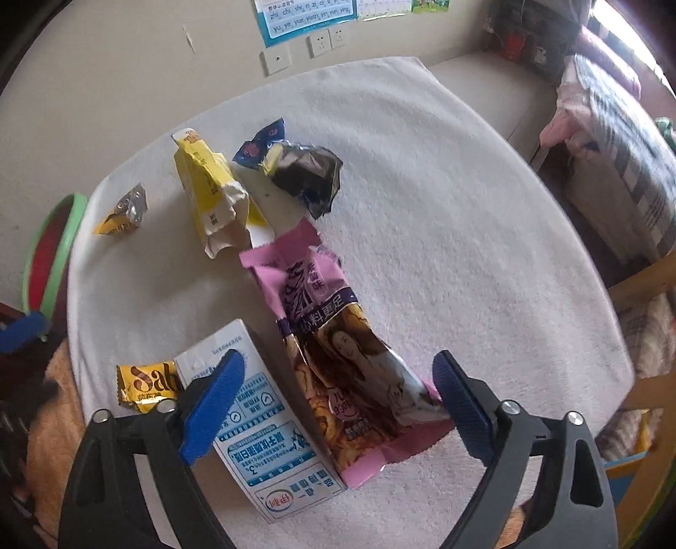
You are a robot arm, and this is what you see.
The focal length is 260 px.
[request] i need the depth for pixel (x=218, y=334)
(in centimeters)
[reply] It's 13.1 centimeters away.
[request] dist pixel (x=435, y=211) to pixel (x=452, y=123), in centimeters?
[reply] That's roughly 12.9 centimeters.
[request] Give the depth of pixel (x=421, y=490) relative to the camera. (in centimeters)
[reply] Around 12.3 centimeters.
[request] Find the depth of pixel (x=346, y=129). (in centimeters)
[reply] 22.5 centimeters, roughly.
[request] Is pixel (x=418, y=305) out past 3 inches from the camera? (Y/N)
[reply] Y.
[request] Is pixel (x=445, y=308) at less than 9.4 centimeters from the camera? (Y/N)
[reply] N.
